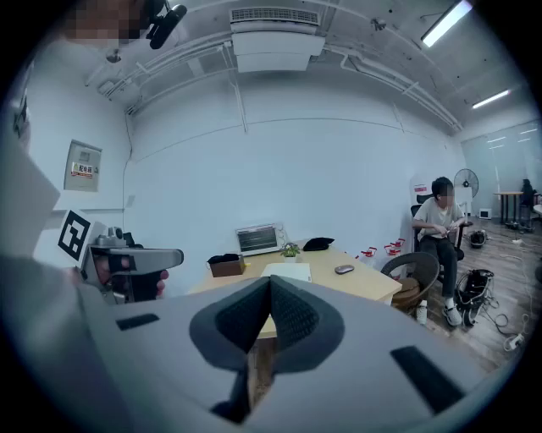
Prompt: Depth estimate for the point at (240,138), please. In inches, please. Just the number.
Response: 49.3

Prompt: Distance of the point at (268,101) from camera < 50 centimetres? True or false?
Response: False.

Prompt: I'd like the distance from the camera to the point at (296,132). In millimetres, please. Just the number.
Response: 1269

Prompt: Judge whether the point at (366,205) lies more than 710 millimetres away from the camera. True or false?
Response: True.

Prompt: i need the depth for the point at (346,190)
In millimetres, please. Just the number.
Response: 1315

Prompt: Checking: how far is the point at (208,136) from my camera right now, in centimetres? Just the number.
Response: 123.7

